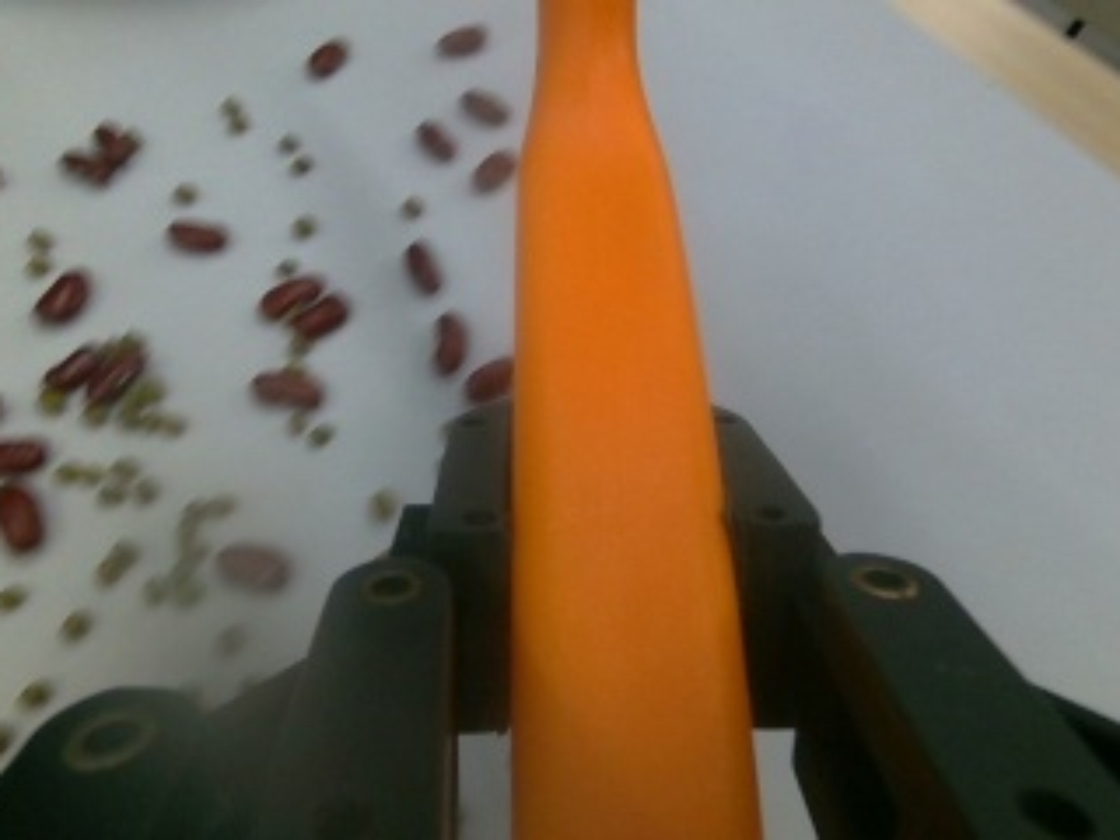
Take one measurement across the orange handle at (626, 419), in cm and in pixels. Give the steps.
True size: about 2.1 cm
Edges: (515, 424), (707, 417)
Size in pixels = sqrt((707 - 515)^2 + (424 - 417)^2) = 192 px
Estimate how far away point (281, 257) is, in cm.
19.7
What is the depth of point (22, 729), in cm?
13.4
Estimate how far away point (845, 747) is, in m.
0.064
